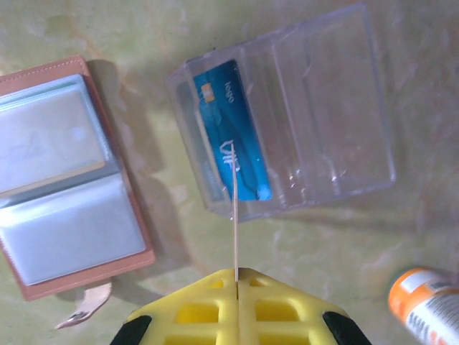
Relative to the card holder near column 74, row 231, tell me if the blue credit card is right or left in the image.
Right
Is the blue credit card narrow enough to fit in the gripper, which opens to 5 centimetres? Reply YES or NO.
YES
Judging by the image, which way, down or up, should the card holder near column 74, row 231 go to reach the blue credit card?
Up
